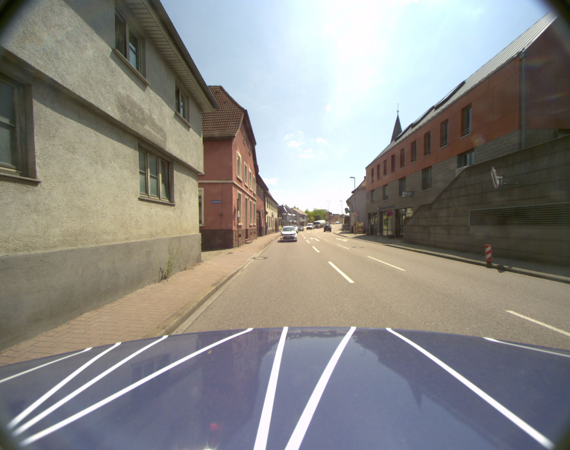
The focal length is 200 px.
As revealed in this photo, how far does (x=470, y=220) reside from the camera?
32.3ft

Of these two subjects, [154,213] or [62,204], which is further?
[154,213]

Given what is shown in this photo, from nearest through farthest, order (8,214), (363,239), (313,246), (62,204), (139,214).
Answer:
(8,214)
(62,204)
(139,214)
(313,246)
(363,239)

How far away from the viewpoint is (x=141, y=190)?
15.2ft

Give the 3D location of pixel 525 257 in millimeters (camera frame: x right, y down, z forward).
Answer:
(9025, 1149, 7563)

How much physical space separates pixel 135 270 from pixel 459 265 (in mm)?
10711

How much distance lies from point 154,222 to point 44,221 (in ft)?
7.36

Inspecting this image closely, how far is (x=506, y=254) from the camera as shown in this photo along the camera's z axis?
822 centimetres

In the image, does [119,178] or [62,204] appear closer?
[62,204]

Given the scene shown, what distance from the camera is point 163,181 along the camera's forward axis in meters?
5.63

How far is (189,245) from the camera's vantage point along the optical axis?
6593 mm

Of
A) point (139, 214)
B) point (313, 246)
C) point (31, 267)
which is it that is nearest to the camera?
point (31, 267)

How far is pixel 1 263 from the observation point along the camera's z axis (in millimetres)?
2222

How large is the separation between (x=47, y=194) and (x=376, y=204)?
26918 mm

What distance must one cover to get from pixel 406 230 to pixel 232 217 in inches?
504

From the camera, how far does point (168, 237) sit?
5441mm

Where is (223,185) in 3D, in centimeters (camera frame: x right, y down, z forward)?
(-375, -250, 1200)

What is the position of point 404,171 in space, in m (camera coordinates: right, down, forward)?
(11.29, -5.34, 19.17)

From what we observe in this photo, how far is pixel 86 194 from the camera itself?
3.23 metres

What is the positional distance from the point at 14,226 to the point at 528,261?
1332 cm

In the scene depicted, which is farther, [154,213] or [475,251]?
[475,251]

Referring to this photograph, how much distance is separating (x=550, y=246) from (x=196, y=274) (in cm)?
1189

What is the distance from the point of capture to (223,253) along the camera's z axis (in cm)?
1115
